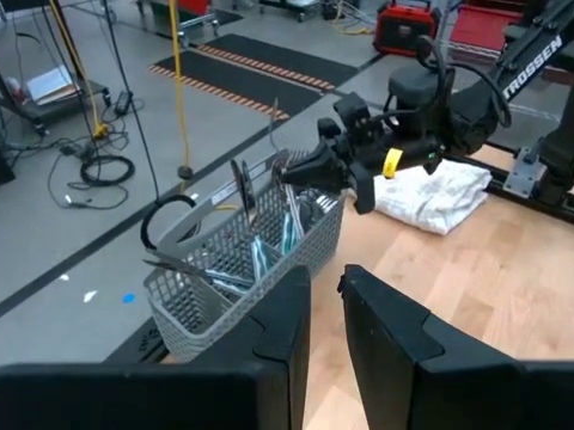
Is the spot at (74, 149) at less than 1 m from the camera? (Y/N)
N.
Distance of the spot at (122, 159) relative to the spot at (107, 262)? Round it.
0.8 m.
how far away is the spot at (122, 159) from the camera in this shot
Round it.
2.3 m.
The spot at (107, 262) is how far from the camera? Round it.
1.7 m.
